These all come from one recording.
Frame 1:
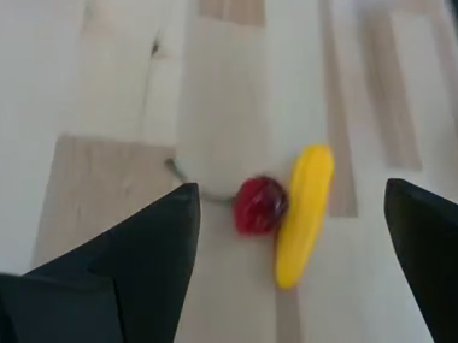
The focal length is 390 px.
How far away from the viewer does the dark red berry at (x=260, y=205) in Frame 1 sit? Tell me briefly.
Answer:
Around 15.3 centimeters.
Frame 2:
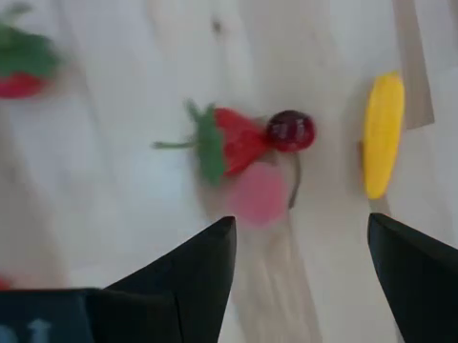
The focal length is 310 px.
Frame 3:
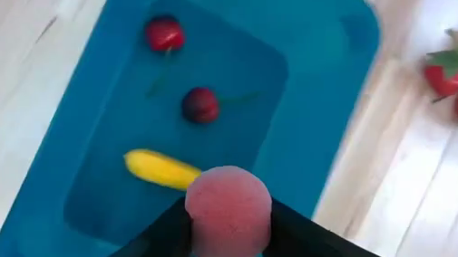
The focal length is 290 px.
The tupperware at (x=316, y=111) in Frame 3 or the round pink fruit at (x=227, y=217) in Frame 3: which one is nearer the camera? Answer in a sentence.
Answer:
The round pink fruit is in front.
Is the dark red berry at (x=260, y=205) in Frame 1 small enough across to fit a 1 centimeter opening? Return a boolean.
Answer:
False
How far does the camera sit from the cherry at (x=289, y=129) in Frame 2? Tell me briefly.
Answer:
About 14.6 centimeters from the camera.
